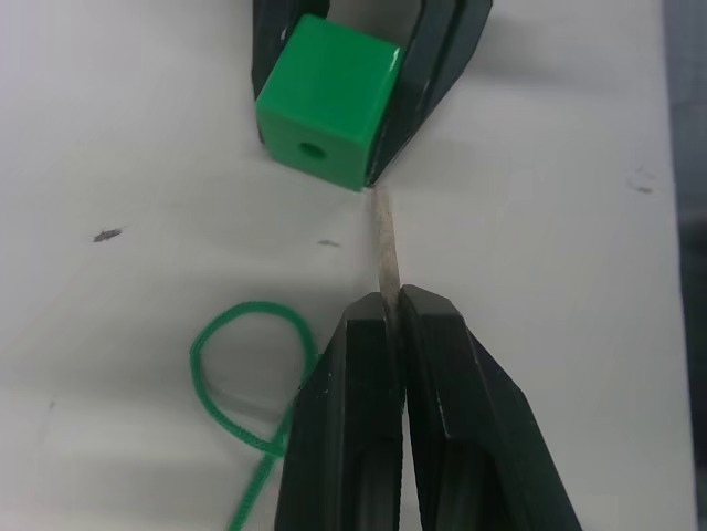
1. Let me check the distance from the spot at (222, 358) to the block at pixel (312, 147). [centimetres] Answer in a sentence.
The distance is about 6 cm.
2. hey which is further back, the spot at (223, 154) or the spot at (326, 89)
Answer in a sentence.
That would be the spot at (223, 154).
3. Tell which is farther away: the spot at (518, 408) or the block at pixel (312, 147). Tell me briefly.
The block at pixel (312, 147).
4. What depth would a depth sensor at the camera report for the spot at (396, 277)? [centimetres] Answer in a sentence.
It's 12 cm away.
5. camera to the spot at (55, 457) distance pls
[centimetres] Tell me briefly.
Maybe 11 cm.
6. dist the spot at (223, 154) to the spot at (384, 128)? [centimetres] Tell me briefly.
Roughly 5 cm in a straight line.
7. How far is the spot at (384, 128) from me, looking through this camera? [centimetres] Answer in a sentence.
The camera is 12 cm from the spot at (384, 128).
